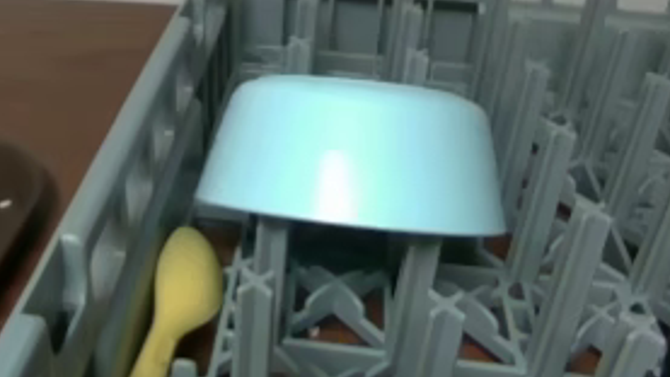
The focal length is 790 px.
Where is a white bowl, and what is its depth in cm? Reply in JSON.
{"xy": [344, 153], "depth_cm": 25.4}
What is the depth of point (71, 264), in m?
0.225
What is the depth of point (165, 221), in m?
0.315
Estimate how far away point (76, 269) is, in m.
0.225
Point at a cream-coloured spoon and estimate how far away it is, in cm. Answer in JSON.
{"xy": [189, 276], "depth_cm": 30.2}
